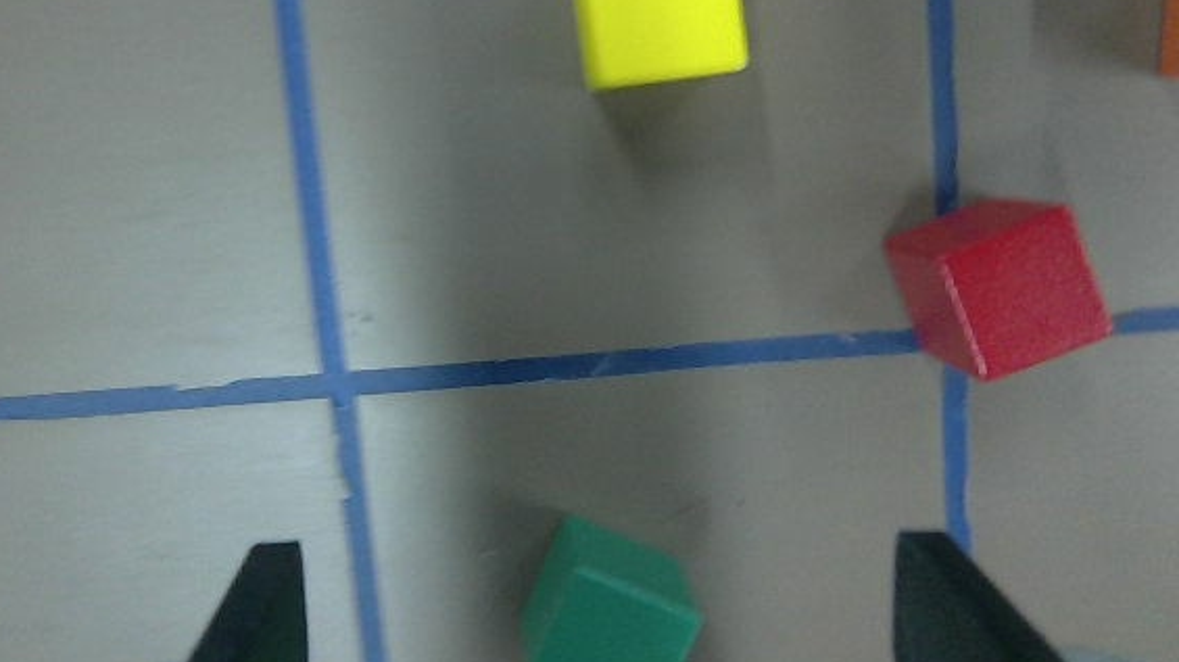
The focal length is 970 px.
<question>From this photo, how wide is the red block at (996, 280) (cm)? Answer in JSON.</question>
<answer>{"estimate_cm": 6.9}</answer>
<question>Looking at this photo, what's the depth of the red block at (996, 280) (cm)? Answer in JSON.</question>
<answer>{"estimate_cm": 36.5}</answer>
